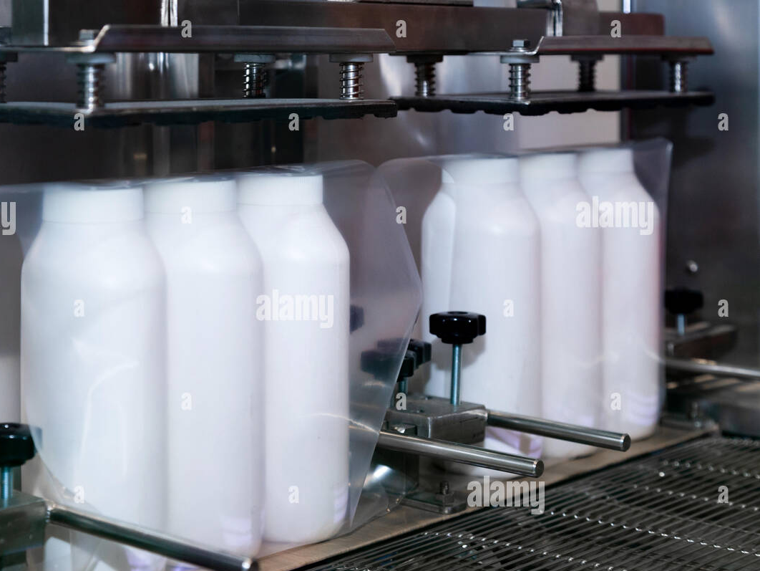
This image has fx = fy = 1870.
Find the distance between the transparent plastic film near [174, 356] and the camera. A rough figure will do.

104 centimeters.

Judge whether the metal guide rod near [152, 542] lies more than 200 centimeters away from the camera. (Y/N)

N.

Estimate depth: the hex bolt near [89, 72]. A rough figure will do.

100 centimeters.

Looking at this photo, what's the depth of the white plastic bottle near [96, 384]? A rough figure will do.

101 centimeters.

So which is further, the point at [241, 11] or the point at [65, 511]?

The point at [241, 11].

